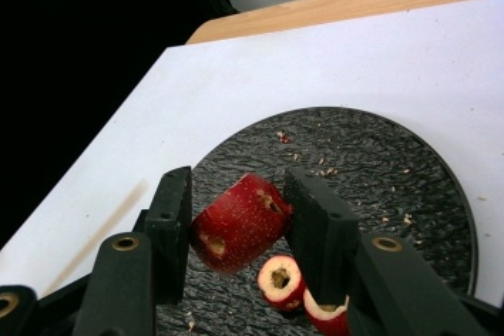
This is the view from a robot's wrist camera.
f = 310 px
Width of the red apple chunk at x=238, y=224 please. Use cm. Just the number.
2.1
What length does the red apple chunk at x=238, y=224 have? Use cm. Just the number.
3.1
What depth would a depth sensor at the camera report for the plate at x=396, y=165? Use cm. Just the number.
18.3
